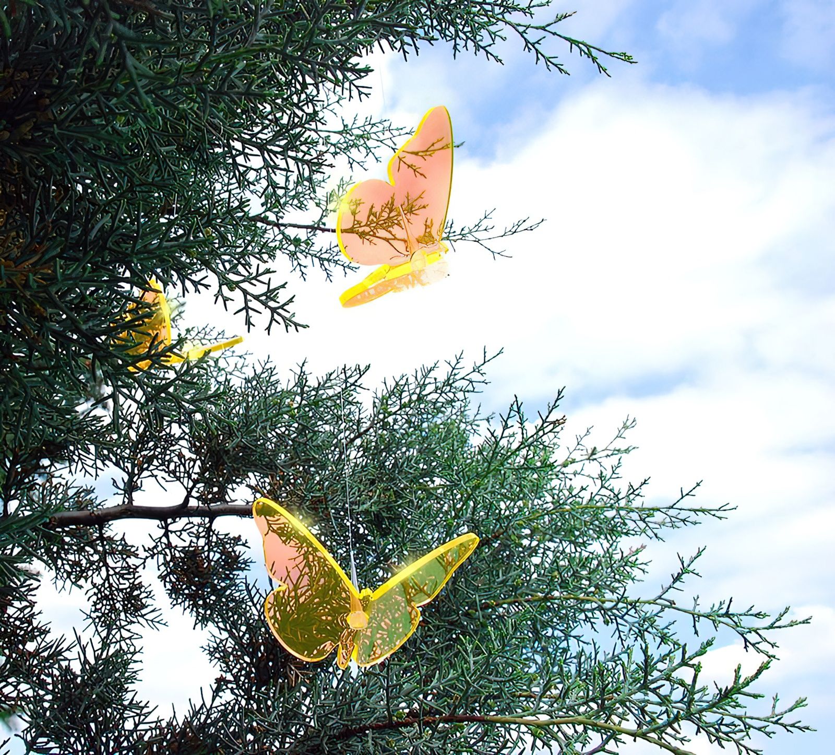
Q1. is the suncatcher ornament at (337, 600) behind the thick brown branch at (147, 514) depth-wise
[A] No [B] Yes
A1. [A] No

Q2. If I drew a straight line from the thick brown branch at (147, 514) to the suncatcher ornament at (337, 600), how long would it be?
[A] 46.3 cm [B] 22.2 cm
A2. [B] 22.2 cm

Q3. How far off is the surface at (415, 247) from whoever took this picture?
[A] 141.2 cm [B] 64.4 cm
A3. [B] 64.4 cm

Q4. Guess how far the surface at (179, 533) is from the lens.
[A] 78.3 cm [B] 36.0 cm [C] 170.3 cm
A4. [A] 78.3 cm

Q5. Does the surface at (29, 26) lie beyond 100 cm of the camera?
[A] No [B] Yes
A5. [A] No

